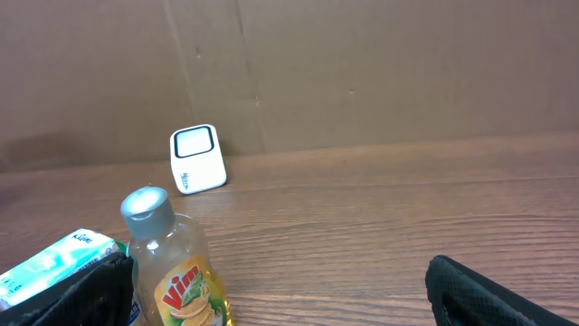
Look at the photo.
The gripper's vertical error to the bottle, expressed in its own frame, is 0.11 metres down.
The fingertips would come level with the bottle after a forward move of 0.08 metres.
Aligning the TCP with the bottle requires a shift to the left.
